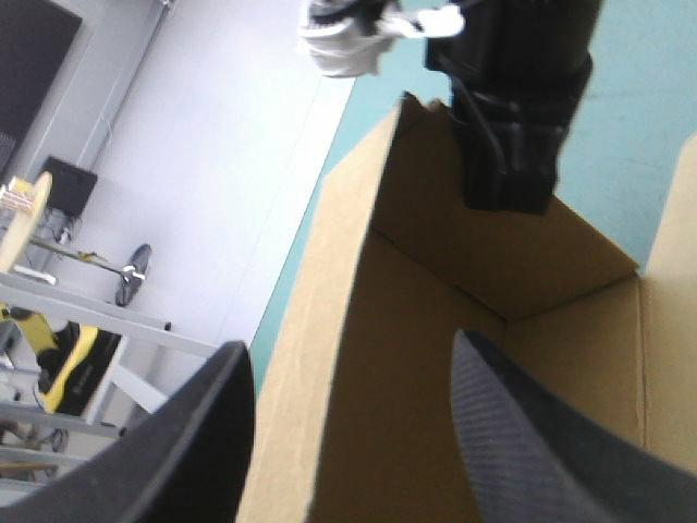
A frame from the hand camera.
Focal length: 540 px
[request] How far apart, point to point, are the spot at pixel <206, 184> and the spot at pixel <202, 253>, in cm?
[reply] 59.1 centimetres.
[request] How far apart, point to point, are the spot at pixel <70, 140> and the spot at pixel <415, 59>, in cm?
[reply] 590.4 centimetres.
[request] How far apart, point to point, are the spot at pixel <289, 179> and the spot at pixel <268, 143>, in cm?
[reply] 46.4 centimetres.
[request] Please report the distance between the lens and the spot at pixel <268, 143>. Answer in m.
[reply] 3.125 metres.
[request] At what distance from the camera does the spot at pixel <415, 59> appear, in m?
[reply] 0.653 metres.
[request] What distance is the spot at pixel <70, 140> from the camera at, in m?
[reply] 5.702 metres.
